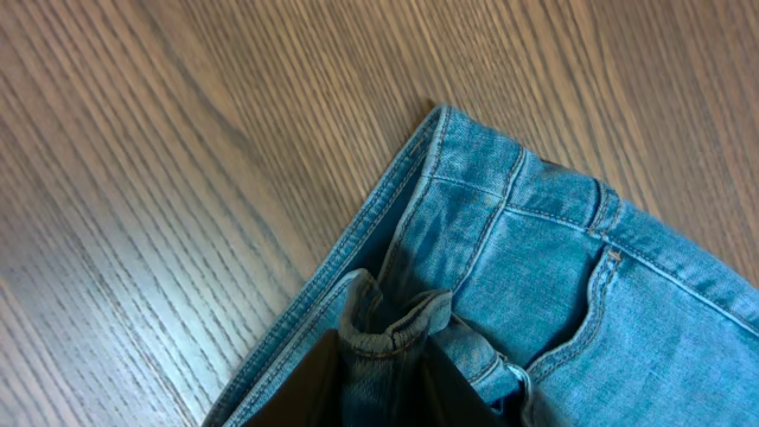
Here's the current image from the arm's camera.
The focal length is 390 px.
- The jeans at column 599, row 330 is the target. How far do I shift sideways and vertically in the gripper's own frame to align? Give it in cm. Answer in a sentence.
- To center the jeans at column 599, row 330 on the tool axis, the gripper moves 10.5 centimeters right and 5.7 centimeters down.
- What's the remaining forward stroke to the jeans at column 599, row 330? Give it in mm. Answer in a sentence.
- The axial distance from the jaws to the jeans at column 599, row 330 is 69 millimeters.
